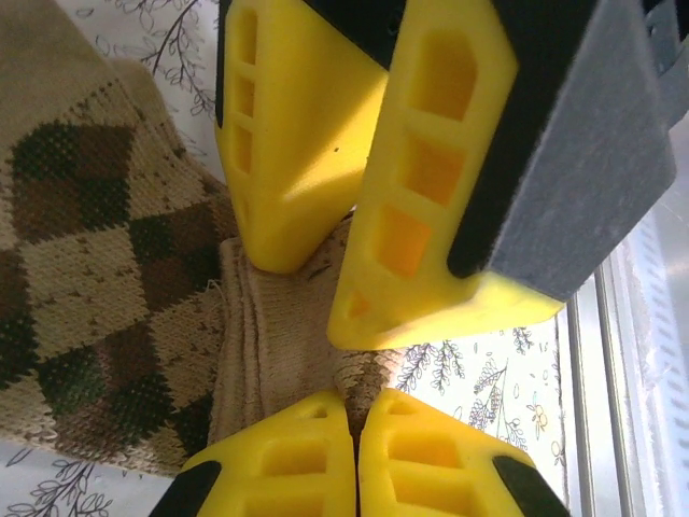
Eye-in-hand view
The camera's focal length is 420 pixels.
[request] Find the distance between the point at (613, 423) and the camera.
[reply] About 20.6 cm.
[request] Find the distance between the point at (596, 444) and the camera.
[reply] About 19.4 cm.
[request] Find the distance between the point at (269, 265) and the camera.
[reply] About 10.6 cm.
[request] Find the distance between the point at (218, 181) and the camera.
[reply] About 12.5 cm.
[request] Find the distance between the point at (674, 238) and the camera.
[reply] About 33.1 cm.
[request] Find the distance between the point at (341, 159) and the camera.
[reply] About 10.5 cm.
